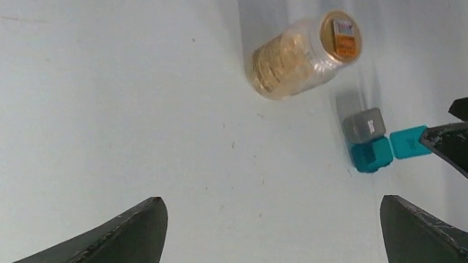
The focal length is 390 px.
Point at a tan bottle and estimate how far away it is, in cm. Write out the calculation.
Pixel: (298, 60)
Opposite edges: (287, 28), (323, 83)
Size in the image = sqrt((323 - 287)^2 + (83 - 28)^2) = 66 px
Actual size ≈ 4.8 cm
Distance = focal length * actual size / size in the image = 390 * 4.8 / 66 = 28.4 cm
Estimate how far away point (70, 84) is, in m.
0.26
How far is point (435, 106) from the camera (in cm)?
46.5
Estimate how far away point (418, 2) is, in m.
0.47
